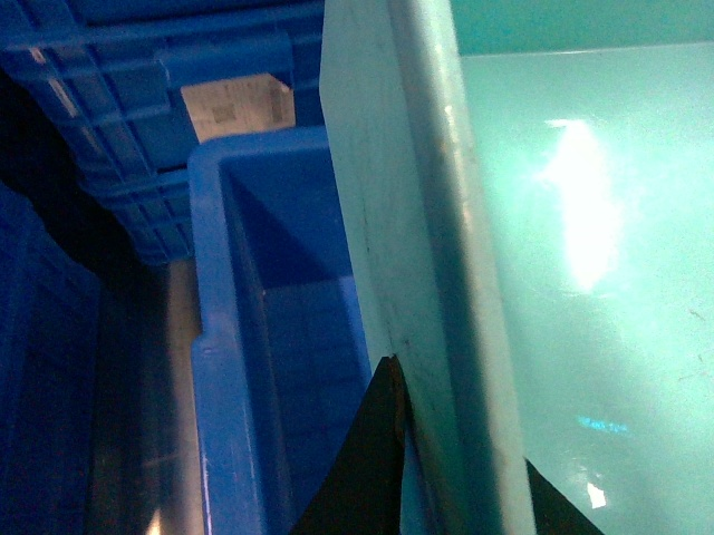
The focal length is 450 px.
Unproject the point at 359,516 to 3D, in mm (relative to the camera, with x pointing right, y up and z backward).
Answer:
(-1, -31, -59)

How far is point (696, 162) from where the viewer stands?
180 mm

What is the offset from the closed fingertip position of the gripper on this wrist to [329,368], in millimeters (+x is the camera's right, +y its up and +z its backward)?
(-40, -49, -260)

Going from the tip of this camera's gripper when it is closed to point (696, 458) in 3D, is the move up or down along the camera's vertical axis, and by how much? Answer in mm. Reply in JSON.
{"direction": "down", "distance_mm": 41}

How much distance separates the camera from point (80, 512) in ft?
1.471

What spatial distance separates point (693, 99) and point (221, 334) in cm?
21.9

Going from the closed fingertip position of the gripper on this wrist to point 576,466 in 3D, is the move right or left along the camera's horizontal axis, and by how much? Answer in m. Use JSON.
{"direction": "right", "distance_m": 0.060}

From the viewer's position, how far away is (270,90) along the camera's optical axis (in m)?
0.374

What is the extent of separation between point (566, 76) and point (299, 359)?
10.60 inches

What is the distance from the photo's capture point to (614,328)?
0.537 feet

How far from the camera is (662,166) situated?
17.8 centimetres

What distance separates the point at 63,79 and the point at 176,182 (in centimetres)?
13.2

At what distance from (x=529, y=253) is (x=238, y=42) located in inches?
11.08

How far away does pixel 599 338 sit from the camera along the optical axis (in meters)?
0.162

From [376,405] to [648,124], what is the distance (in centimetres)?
17.0

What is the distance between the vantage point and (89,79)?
32.0 centimetres

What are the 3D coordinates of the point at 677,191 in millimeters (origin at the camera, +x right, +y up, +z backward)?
(121, 34, -178)

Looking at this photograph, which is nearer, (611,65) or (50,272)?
(611,65)

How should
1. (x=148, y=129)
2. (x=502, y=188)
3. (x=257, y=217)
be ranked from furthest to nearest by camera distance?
(x=148, y=129) > (x=257, y=217) > (x=502, y=188)

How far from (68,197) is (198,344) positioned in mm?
360

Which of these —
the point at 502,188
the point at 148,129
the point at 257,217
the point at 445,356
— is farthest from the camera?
the point at 148,129

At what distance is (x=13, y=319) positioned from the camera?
38.4cm

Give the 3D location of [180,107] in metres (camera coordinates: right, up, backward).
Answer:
(-0.152, 0.137, -0.363)

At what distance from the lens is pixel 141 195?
441 millimetres

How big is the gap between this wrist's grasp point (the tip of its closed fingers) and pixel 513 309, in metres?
0.069

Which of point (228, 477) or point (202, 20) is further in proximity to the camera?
point (202, 20)

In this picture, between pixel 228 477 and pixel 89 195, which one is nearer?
pixel 228 477
